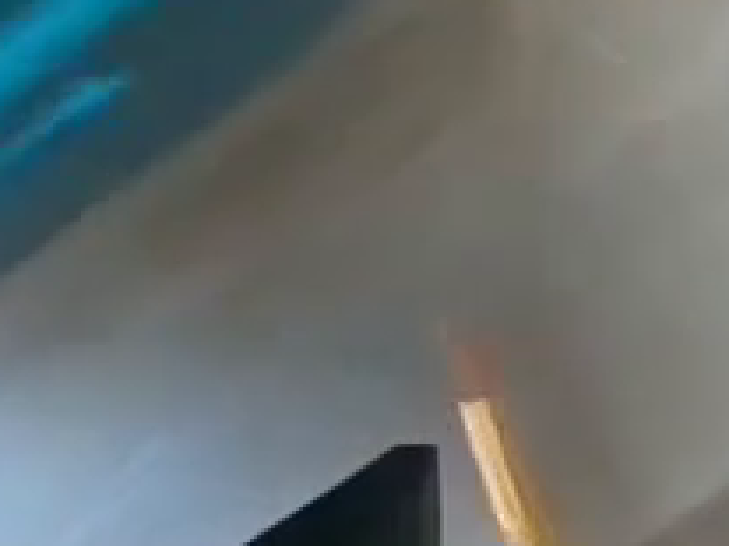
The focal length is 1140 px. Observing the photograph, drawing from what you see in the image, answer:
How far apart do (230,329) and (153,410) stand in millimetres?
15

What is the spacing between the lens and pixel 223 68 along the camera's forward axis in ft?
0.489

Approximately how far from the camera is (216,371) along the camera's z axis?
6.00 inches

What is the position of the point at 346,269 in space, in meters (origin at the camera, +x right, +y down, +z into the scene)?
(-0.002, 0.000, 0.148)

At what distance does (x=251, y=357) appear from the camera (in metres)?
0.151

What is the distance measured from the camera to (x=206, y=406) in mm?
153

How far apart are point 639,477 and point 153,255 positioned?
6.9 centimetres

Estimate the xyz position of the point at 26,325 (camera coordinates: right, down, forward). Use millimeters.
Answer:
(-42, 7, 156)

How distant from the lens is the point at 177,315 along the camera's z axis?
0.153 meters

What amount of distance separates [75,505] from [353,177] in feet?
0.186

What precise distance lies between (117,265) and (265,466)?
0.032 metres

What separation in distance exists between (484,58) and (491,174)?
0.014m

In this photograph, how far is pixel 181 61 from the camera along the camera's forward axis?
0.150 meters

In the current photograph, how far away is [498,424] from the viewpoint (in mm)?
147

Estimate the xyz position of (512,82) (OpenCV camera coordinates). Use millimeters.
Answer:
(19, -24, 143)

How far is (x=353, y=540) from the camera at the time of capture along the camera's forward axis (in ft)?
0.268

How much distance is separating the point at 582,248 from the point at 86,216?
63mm

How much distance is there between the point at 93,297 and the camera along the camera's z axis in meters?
0.155
